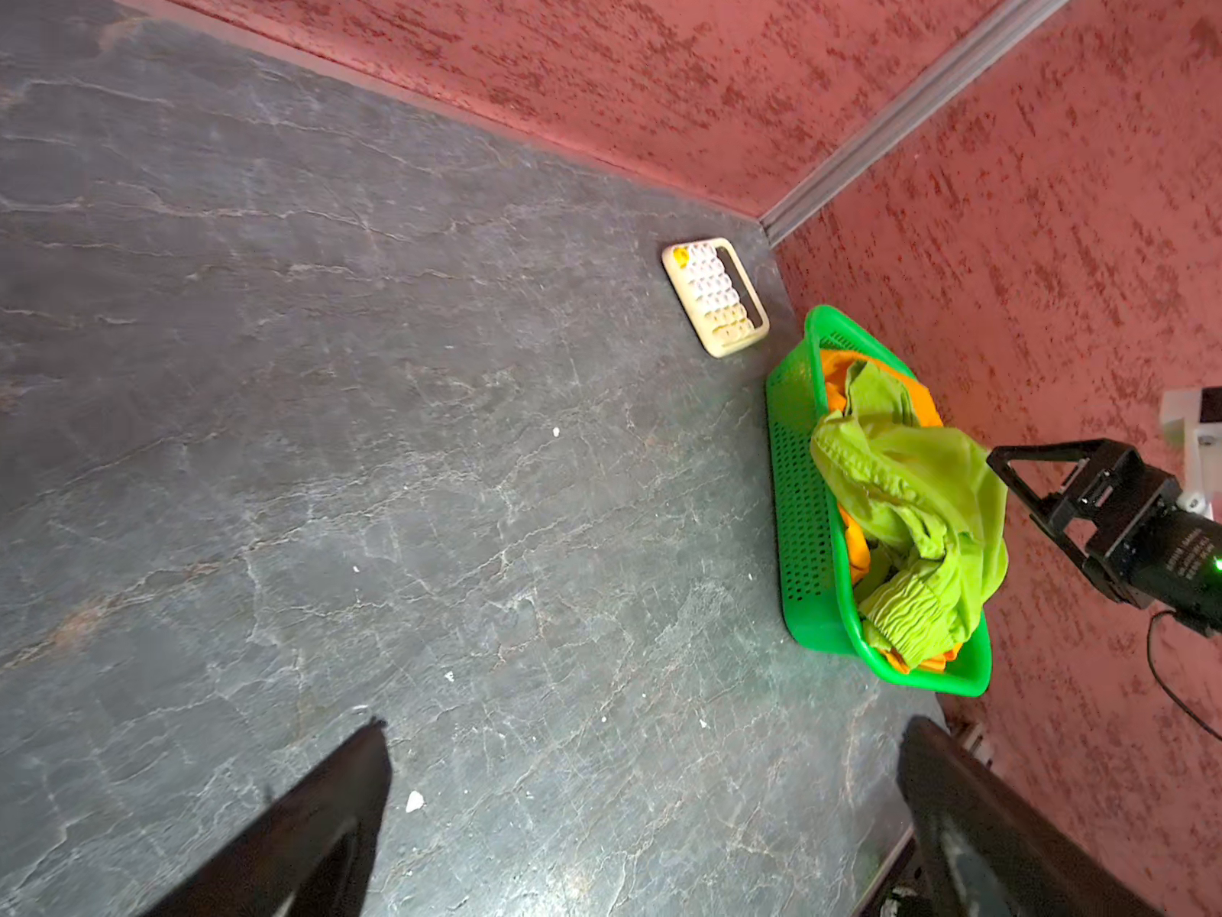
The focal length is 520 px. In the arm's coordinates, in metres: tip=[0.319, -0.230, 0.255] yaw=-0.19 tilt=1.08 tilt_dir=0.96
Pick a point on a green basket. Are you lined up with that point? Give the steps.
Green basket: at (821, 613)
Where the gripper would land, going straight down: (351, 747)
Gap right in the image ≈ 0.346 m
Gap up in the image ≈ 0.094 m
Image right, in the arm's axes = (cos(yaw), sin(yaw)) = (cos(-0.19), sin(-0.19)) = (0.982, -0.189)
Image up, in the arm's axes = (-sin(yaw), cos(yaw)) = (0.189, 0.982)
Move = gap right × image right + gap up × image up = 0.346 × (0.982, -0.189) + 0.094 × (0.189, 0.982) = (0.358, 0.027) m
Goal = tip + move = (0.319, -0.230) + (0.358, 0.027) = (0.677, -0.203) m
Distance to move = √(0.358² + 0.027²) = 0.359 m
Lined up (within 0.02 m)? 0.359 ≥ 0.02, so no
